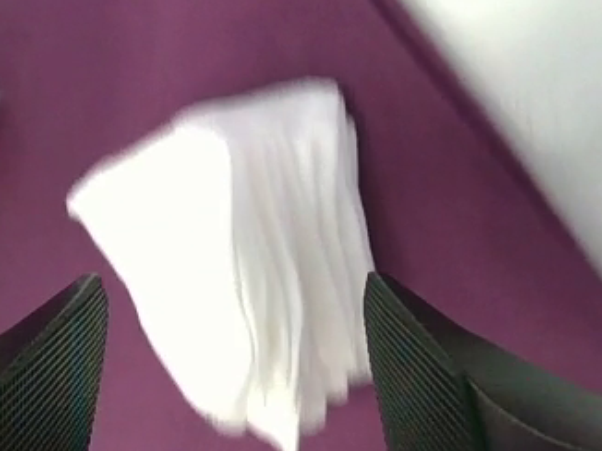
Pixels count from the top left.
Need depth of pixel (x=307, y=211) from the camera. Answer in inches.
6.7
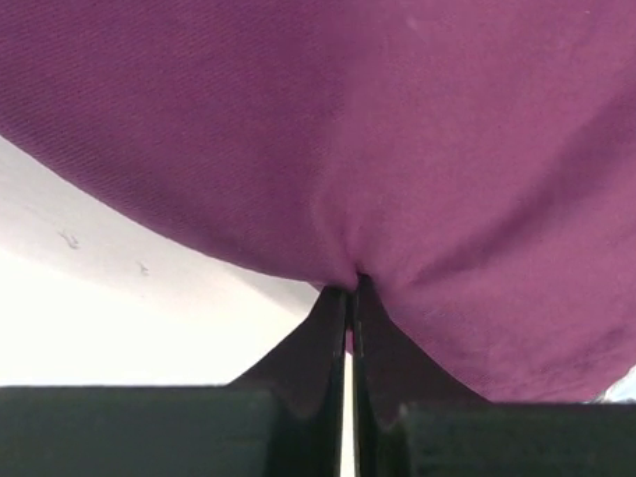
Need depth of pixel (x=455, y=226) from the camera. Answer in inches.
6.4
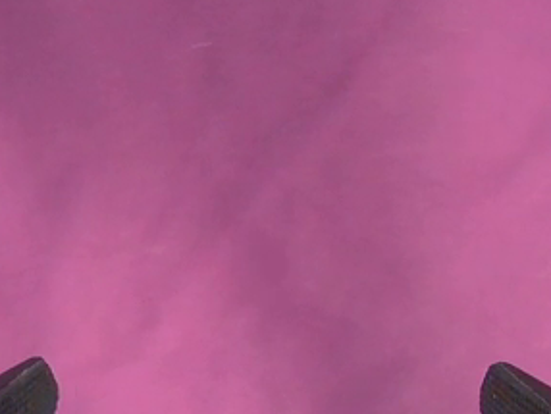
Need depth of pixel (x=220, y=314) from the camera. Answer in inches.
11.1
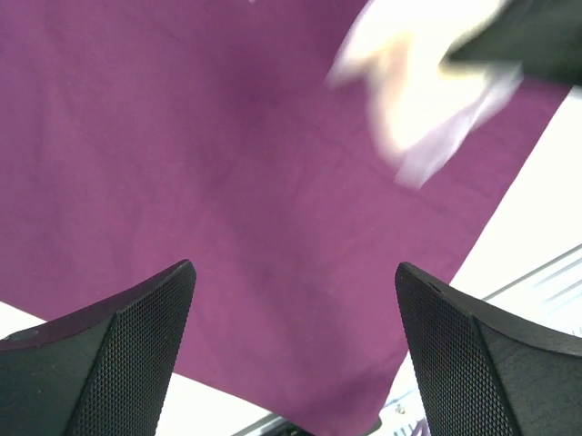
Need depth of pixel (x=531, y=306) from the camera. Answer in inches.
18.4
